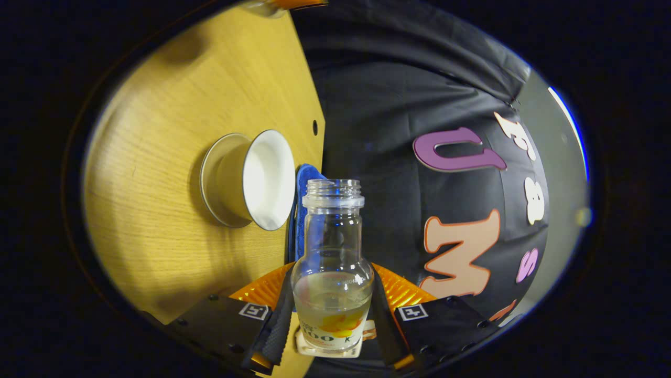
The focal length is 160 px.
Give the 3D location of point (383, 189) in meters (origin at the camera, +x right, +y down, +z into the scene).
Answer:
(0.160, -0.047, 0.518)

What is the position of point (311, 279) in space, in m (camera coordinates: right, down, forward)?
(-0.017, 0.060, 0.095)

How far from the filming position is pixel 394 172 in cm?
51.9

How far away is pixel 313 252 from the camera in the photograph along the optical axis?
10.3cm

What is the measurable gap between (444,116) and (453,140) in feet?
0.436

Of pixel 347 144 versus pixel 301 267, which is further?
pixel 347 144

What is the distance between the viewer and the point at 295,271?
0.106 m

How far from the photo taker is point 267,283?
0.307ft

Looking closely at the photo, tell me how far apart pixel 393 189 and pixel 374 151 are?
184 millimetres

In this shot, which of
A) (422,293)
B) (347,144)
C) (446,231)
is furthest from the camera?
(347,144)

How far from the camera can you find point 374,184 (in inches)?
20.86

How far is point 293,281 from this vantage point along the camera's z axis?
10.1 cm

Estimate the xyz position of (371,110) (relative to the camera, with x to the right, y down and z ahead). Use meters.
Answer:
(0.145, -0.416, 0.523)

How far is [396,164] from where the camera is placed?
0.524 metres

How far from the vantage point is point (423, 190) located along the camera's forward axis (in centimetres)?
47.5

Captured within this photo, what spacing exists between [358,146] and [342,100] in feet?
0.834

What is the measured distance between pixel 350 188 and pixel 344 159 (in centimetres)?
51.6

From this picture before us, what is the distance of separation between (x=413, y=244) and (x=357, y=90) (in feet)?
2.351

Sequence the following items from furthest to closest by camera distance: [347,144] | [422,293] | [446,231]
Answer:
[347,144]
[446,231]
[422,293]

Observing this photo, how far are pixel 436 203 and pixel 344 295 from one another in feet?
1.644

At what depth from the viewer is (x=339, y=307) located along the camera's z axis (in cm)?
8.1

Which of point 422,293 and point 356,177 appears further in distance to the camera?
point 356,177

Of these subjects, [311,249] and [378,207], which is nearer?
[311,249]
